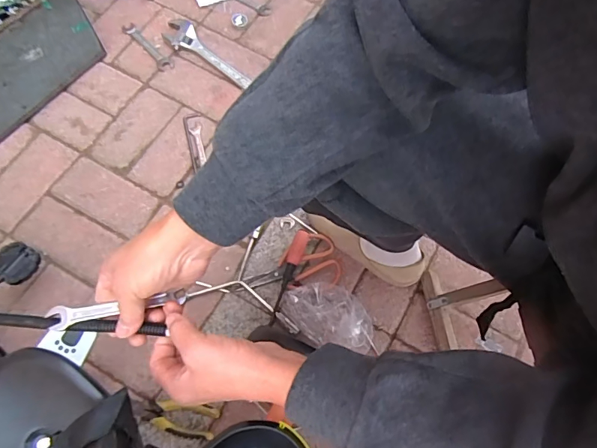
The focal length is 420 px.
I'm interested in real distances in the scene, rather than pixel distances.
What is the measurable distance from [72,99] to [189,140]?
0.835 ft

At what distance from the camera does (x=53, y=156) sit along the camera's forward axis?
2.704 ft

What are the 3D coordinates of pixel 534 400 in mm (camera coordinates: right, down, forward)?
(151, 113, 258)

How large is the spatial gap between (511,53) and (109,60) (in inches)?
34.56

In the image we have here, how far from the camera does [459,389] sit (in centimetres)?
29.0

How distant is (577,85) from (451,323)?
1.908ft

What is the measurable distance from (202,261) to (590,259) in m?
0.287

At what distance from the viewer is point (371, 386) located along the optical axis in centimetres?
28.9

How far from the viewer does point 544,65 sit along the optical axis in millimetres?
223

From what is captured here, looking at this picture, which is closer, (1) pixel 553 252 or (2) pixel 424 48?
(2) pixel 424 48

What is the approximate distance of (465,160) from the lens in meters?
0.376

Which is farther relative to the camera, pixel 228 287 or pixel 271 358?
pixel 228 287

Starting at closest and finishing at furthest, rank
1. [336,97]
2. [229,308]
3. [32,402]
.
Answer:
[336,97] < [32,402] < [229,308]

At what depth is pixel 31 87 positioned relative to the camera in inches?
31.99

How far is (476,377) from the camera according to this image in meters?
0.293

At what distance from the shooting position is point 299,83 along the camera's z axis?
303 millimetres

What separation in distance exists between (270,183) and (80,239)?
1.929 feet

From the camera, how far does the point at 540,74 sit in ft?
0.757

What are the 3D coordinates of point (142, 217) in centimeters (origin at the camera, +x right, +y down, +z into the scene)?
(-28.8, -1.2, 79.2)

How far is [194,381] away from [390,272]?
1.478 ft

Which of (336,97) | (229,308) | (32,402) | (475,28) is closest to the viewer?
(475,28)

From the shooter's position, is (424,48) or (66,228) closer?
(424,48)

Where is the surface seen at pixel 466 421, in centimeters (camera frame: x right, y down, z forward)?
(11.2, 13.1, 27.0)
